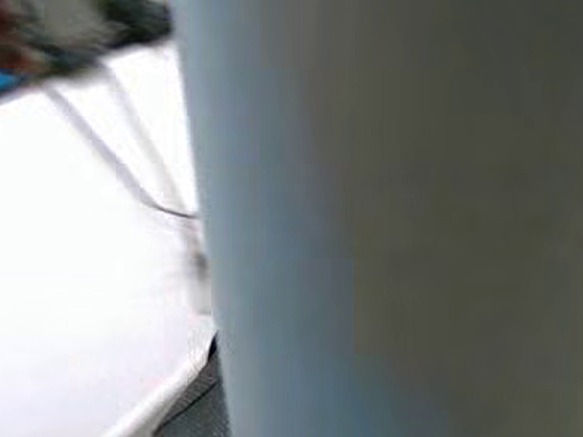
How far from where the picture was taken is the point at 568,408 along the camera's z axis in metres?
0.05

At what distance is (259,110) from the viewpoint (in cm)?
5.5

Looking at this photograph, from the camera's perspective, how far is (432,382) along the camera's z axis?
53 millimetres

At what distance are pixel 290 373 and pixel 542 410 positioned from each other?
2.4 cm

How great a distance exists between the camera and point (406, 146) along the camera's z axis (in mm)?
49

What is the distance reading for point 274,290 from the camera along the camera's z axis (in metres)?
0.06

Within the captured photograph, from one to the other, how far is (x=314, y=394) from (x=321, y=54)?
3.1cm

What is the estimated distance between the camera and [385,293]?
53 millimetres

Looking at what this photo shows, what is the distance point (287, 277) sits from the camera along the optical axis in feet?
0.19

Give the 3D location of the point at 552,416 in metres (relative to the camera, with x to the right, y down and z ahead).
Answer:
(0.024, 0.018, 0.052)

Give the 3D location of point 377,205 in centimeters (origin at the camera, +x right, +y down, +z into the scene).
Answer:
(0.7, -0.1, 5.2)

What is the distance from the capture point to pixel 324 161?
0.172 feet

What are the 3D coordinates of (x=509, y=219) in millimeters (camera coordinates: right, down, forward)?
(18, 0, 48)

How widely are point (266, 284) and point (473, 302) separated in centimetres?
2.0

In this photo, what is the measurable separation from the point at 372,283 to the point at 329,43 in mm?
21

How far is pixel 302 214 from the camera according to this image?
0.06 meters

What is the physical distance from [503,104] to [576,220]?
1.1 cm
